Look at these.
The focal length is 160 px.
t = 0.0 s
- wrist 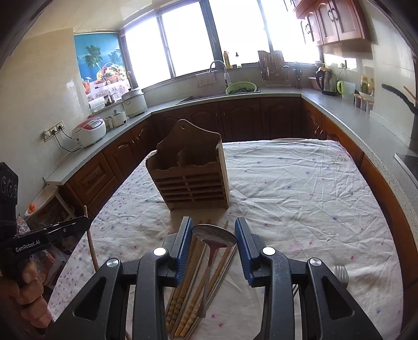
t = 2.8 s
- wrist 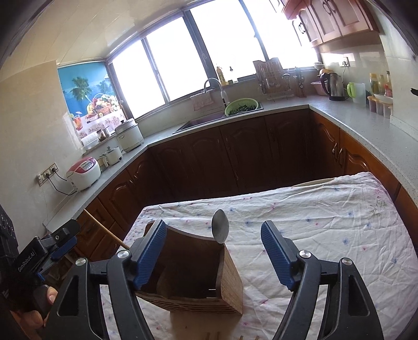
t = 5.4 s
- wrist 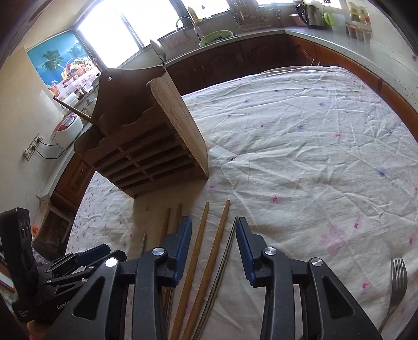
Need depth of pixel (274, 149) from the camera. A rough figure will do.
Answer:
20 centimeters.
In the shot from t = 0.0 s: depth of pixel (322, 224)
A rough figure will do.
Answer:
Around 25 centimeters.
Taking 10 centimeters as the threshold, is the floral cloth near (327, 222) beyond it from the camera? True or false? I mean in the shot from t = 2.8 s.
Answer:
True.
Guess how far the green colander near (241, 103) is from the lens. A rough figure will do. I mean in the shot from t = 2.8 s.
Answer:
Its depth is about 134 centimeters.
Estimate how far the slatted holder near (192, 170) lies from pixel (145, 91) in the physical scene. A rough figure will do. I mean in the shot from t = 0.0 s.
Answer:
~221 centimeters
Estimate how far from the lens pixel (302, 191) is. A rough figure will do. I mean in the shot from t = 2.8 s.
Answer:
37 centimeters or so.
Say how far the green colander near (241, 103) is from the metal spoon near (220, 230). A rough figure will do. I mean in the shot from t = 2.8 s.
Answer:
~142 centimeters
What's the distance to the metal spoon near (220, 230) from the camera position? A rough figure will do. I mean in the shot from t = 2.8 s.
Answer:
Looks like 16 centimeters.
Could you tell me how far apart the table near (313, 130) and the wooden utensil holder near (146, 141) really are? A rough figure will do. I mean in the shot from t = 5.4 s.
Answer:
Best guess: 21 centimeters.
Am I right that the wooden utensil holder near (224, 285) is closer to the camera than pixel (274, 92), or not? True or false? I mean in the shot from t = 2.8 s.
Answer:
True.
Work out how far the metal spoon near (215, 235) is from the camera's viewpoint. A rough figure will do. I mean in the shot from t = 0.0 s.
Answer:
The camera is 11 centimeters from the metal spoon near (215, 235).
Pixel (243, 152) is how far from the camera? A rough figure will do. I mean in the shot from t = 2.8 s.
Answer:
About 126 centimeters from the camera.
